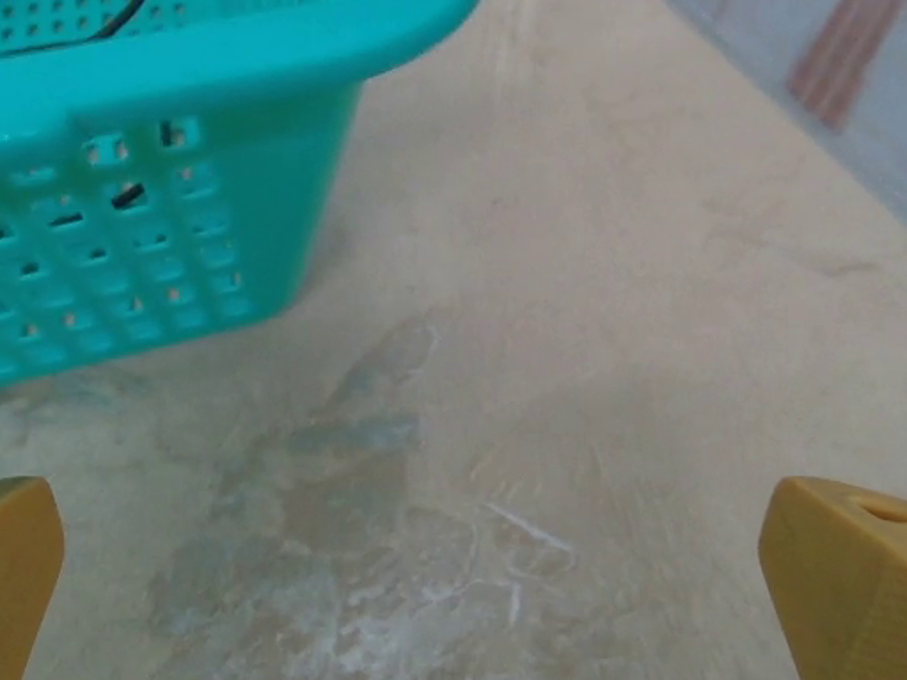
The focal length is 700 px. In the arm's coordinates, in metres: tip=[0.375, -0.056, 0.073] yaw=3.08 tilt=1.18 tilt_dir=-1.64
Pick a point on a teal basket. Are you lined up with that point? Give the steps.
Teal basket: pixel (54, 210)
Spot straight below the gripper: (399, 626)
Offset right in the picture ≈ -0.059 m
Offset up in the picture ≈ 0.044 m
Picture right, in the arm's axes = (cos(yaw), sin(yaw)) = (cos(3.08), sin(3.08)) = (-0.998, 0.062)
Picture up, in the arm's axes = (-sin(yaw), cos(yaw)) = (-0.062, -0.998)
Move = offset right * picture right + offset up * picture up = -0.059 * (-0.998, 0.062) + 0.044 * (-0.062, -0.998) = (0.056, -0.048) m
Goal = tip + move = (0.375, -0.056) + (0.056, -0.048) = (0.431, -0.104) m
Length of the move = sqrt(0.056^2 + (-0.048)^2) = 0.074 m
Lined up (within 0.02 m)? 0.074 >= 0.02, so no
